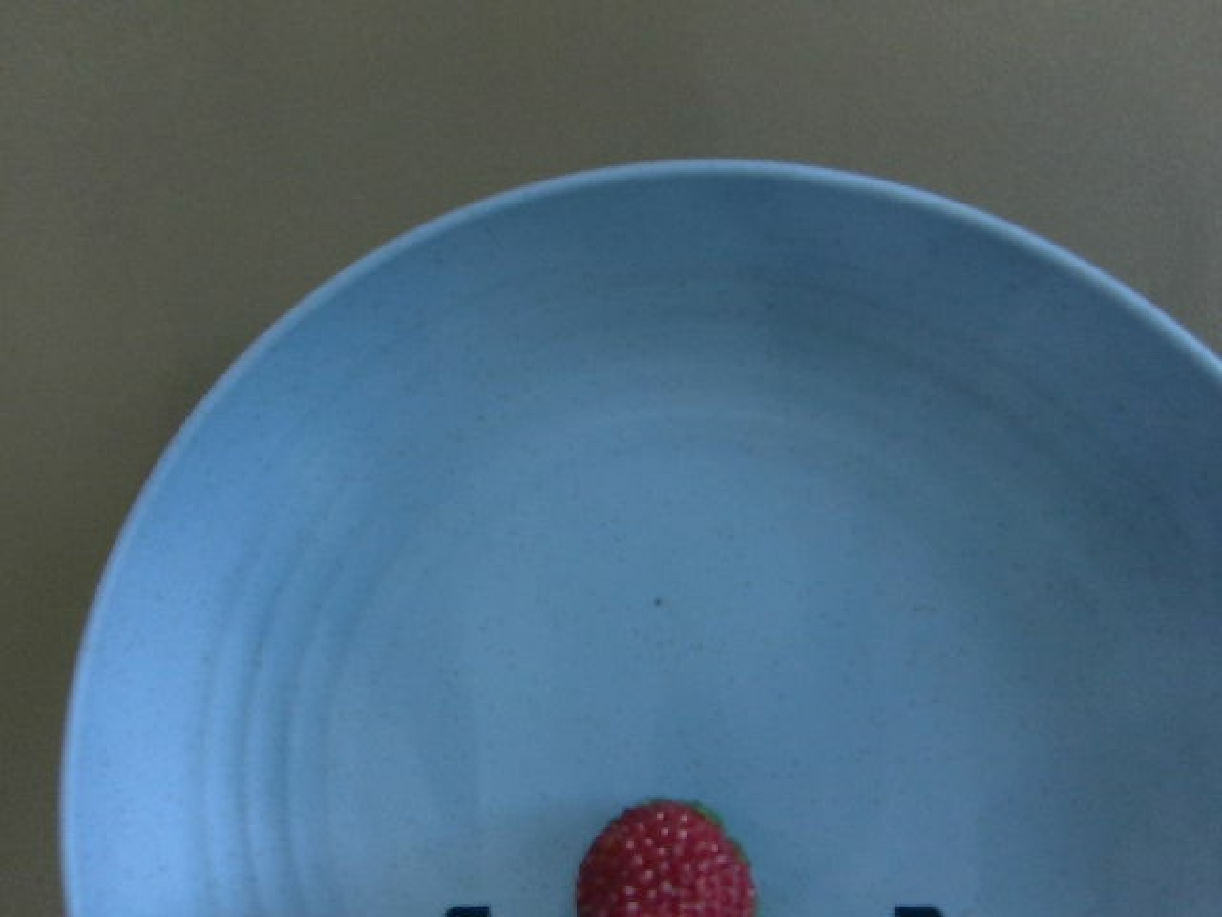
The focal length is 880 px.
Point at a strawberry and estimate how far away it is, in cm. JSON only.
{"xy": [663, 864], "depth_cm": 15.7}
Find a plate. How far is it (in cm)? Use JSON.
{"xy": [671, 478], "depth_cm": 16.9}
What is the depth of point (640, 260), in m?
0.156
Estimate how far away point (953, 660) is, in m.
0.160
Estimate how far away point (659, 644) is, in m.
0.170
